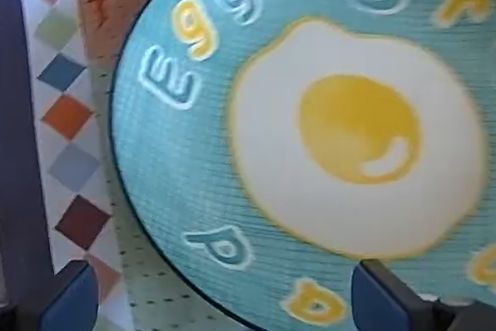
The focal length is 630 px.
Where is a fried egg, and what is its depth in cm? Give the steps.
Location: (356, 137)
Edge pixels: (227, 110), (487, 176)
Size in the image = sqrt((487 - 227)^2 + (176 - 110)^2) = 268 px
True size: about 11.4 cm
Distance = focal length * true size / size in the image = 630 * 11.4 / 268 = 26.8 cm
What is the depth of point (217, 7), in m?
0.270
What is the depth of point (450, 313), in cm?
9.9
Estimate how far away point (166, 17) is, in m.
0.257
